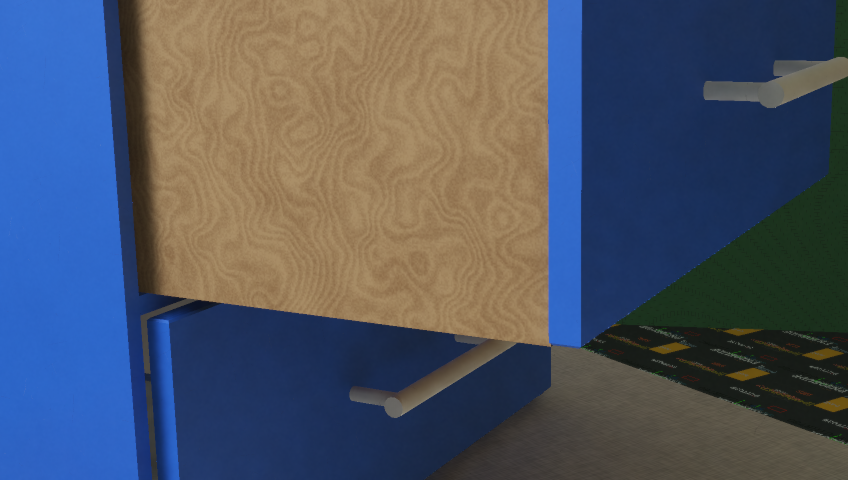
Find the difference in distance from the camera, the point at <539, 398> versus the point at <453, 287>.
approx. 44.4 centimeters

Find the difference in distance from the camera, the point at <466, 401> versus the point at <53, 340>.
approx. 23.5 centimeters

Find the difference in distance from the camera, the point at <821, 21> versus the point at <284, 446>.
approx. 11.3 centimeters

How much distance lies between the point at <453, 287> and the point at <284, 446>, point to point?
approx. 18.8 centimeters

